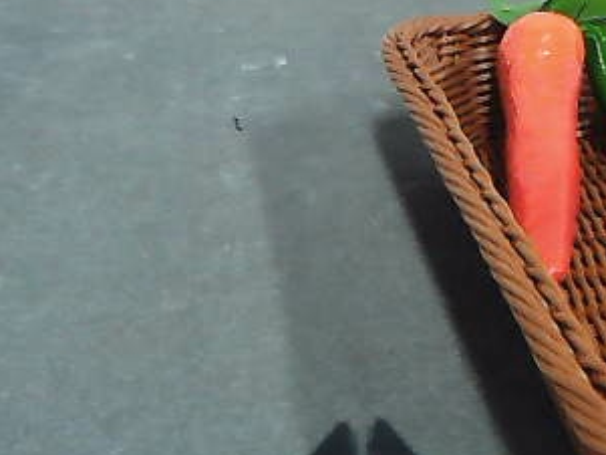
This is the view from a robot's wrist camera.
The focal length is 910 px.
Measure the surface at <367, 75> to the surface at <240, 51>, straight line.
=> About 8.5 cm
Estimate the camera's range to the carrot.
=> About 36.1 cm
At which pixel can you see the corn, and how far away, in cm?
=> Not in this picture
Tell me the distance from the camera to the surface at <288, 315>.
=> About 34.5 cm
